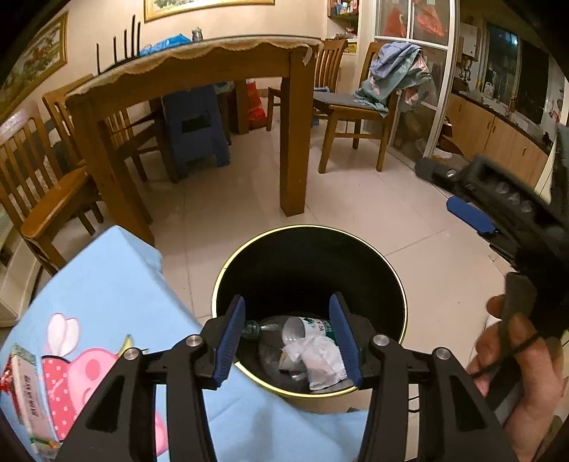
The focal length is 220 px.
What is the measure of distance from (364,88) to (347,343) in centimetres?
147.1

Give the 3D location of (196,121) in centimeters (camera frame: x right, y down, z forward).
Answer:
(-54.3, -75.5, 109.4)

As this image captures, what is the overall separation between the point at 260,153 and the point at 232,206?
2.103ft

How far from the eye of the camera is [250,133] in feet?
5.92

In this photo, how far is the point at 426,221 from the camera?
1040 mm

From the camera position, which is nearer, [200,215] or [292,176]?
[292,176]

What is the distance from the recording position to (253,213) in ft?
3.43

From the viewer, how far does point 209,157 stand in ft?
4.79

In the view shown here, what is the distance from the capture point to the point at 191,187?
47.34 inches

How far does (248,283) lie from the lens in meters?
0.33

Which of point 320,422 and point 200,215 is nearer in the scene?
point 320,422

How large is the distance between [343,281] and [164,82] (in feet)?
2.32

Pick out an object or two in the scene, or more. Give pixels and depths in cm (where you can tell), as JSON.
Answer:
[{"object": "blue cloth", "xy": [107, 291], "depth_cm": 21.2}, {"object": "crumpled tissue", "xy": [320, 359], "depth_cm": 31.7}, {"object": "bin", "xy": [400, 295], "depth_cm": 25.6}, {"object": "trash can", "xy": [309, 256], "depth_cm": 36.7}, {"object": "bottle", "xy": [285, 329], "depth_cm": 36.9}, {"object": "wrapper", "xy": [27, 387]}]

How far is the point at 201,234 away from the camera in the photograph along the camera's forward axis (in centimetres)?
95.4

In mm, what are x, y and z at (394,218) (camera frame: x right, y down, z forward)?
(571, -144, 1043)

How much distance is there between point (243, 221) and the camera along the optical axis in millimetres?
1006

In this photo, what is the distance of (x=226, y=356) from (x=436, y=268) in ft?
3.42

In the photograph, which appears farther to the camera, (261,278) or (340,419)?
(261,278)
